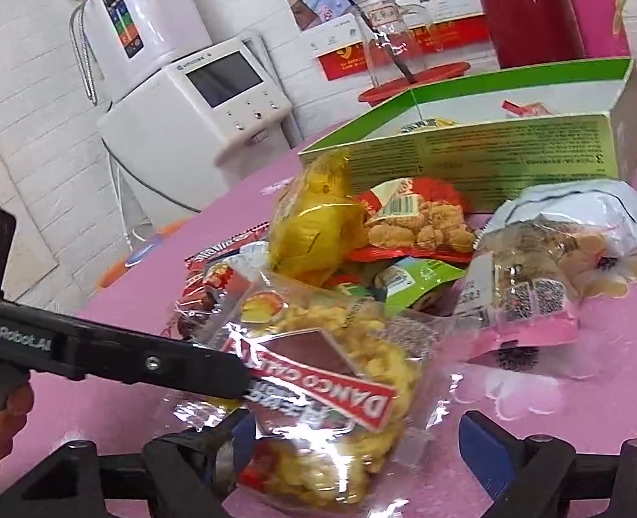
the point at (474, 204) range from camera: 31.5 centimeters.
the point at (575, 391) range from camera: 15.4 centimeters.
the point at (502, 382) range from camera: 17.7 centimeters.
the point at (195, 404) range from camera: 17.2 centimeters.
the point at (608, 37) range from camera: 42.2 centimeters.
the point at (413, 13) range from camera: 63.1 centimeters.
